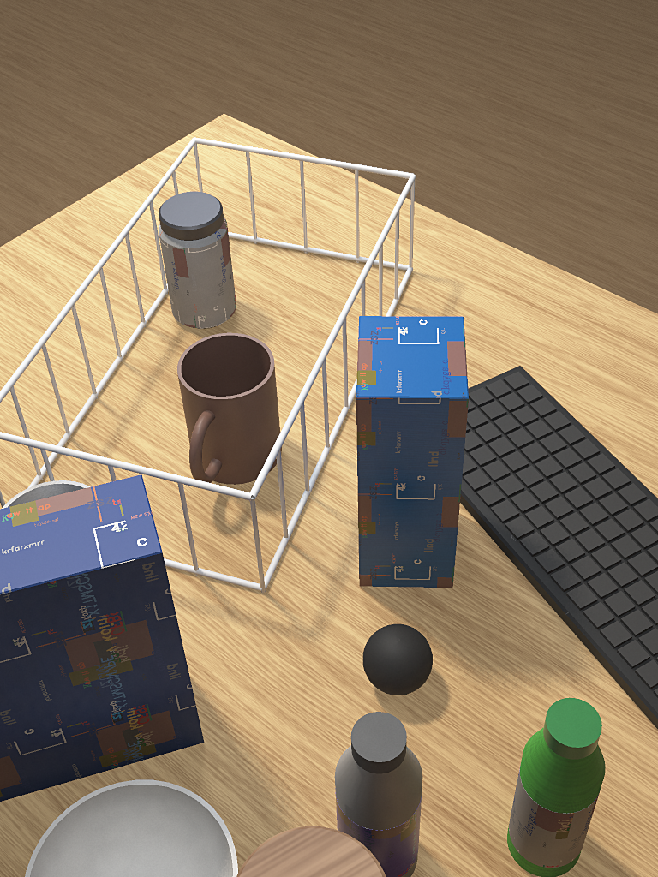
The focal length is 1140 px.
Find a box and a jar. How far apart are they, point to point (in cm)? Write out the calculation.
Box: pixel (409, 448), depth: about 75.1 cm
Jar: pixel (197, 259), depth: about 100.9 cm
Difference across the image: about 23.6 cm
Depth difference = 100.9 - 75.1 = 25.8 cm
Distance = sqrt(difference across the image^2 + depth difference^2) = sqrt(23.6^2 + 25.8^2) = 35.0 cm
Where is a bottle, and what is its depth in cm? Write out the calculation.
Location: (557, 790)
Edge pixels: (517, 779), (598, 795)
Size in pixels = sqrt((598 - 517)^2 + (795 - 779)^2) = 83 px
Actual size: about 4.6 cm
Depth = focal length * actual size / size in pixels = 1140 * 4.6 / 83 = 63.2 cm
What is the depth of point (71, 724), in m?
0.716
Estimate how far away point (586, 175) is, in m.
2.687
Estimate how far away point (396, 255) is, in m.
1.049
